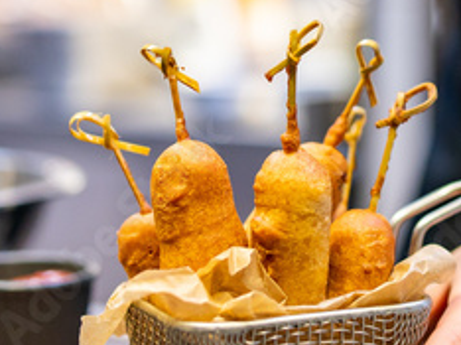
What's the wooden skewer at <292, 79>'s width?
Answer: around 0.5 inches
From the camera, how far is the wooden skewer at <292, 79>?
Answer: around 27.3 inches
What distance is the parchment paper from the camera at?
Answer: around 27.2 inches
